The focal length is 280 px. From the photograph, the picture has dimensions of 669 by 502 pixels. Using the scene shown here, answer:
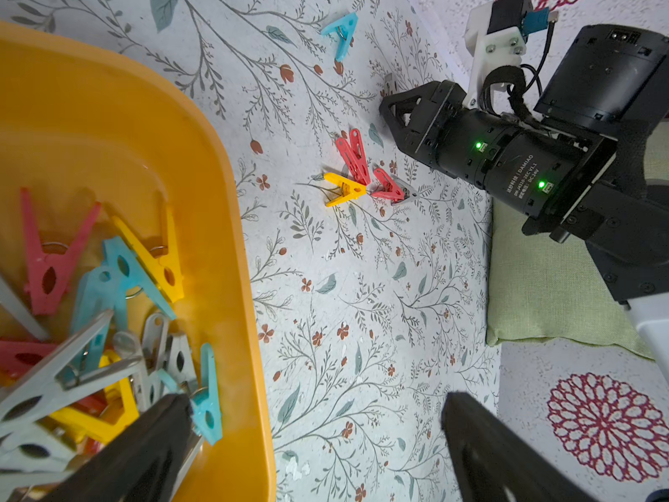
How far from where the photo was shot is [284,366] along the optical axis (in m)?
0.241

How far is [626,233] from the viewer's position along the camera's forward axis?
18.4 cm

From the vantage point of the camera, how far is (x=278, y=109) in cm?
24.2

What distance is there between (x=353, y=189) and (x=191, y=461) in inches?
9.61

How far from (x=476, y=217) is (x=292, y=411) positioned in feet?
1.635

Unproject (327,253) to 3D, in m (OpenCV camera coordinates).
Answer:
(-0.008, 0.002, 0.280)

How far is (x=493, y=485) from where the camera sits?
0.078 meters

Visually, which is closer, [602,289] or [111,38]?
[111,38]

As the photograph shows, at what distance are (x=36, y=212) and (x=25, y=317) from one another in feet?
0.156

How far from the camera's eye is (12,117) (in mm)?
121

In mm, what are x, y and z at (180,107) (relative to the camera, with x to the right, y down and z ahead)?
(-71, -62, 127)

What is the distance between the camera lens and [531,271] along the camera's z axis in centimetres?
54.5

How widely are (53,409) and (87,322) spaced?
0.112 feet

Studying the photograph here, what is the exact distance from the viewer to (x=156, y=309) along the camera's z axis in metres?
0.167

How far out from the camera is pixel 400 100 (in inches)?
12.36

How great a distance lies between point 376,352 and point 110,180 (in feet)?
0.958

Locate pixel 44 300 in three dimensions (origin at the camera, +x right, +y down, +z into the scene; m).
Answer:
(-0.137, 0.022, 0.127)

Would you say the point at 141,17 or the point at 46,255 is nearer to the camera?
the point at 46,255

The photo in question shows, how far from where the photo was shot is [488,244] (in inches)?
24.24

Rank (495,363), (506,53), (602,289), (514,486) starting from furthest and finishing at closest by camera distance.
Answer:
(495,363) > (602,289) > (506,53) > (514,486)

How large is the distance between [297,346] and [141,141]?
7.29 inches

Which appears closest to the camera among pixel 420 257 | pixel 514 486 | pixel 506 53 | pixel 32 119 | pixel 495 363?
pixel 514 486

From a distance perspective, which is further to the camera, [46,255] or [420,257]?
[420,257]
